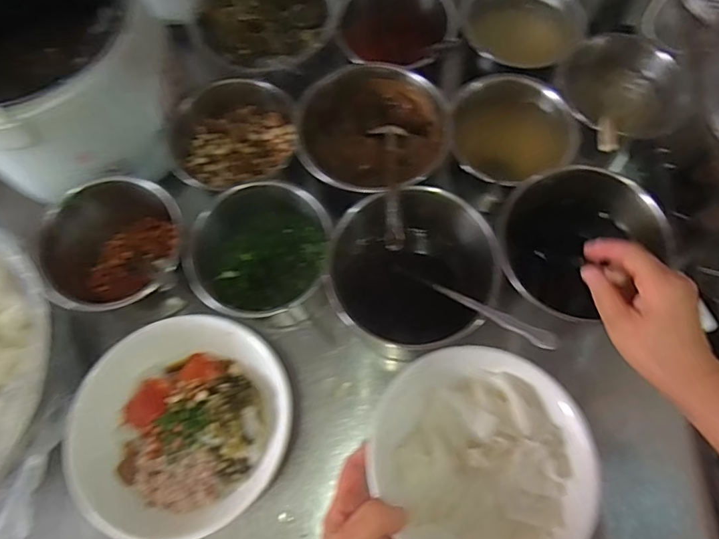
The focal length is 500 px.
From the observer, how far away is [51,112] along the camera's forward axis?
457 millimetres

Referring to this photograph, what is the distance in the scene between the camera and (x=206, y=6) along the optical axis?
1.898 ft

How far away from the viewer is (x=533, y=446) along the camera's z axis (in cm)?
37.3

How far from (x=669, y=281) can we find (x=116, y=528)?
1.575ft

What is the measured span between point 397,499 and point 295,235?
0.961 feet

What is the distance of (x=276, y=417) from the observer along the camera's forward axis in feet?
1.548

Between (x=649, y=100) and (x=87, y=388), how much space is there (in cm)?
65.9

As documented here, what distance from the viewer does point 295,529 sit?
48.3 cm

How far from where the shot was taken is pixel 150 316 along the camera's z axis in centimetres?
57.8

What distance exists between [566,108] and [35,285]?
546 mm

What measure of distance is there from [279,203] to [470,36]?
282mm

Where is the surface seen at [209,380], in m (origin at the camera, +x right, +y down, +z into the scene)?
(-0.143, 0.106, 0.493)

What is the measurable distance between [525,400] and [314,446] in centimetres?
22.7

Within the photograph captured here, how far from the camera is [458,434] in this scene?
1.284ft

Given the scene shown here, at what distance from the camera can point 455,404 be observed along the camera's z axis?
39.5 centimetres

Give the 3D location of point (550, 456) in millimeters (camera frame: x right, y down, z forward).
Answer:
(146, 142, 375)

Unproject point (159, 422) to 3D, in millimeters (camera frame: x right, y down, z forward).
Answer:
(-182, 141, 474)

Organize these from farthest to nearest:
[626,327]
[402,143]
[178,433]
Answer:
[402,143] → [178,433] → [626,327]

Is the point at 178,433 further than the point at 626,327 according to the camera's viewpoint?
Yes

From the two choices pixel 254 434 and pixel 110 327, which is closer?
pixel 254 434

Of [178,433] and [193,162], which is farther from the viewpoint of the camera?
[193,162]

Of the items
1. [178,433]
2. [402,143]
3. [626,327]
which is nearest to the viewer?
[626,327]

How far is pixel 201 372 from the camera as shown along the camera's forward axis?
495 mm
